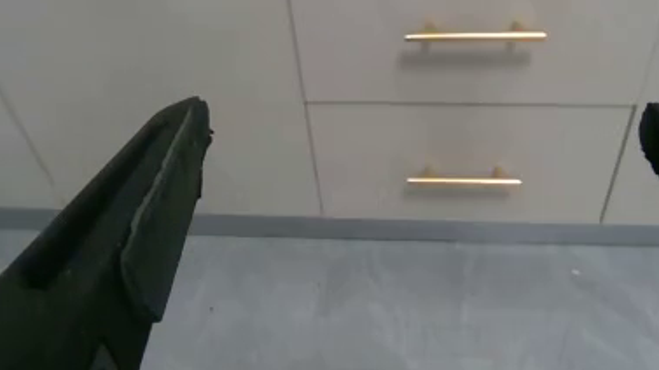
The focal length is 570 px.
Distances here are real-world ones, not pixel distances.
How much is the distance from the spot at (530, 68) to the spot at (243, 192)?
45.6 cm
Range to the spot at (516, 315)?
81.1 cm
Distance of the spot at (243, 192) from camera < 40 cm? True or false?
false
Distance of the spot at (530, 68) from the lens?
65.2 cm
Estimate the camera's range to the spot at (623, 88).
65.6 cm
How far from the spot at (130, 9) is the spot at (338, 86)?
25.6 cm
Is the spot at (257, 351) nearer the camera than the spot at (130, 9), or is it the reverse?
the spot at (130, 9)
The spot at (338, 86) is how far from the camera?
70.7 cm
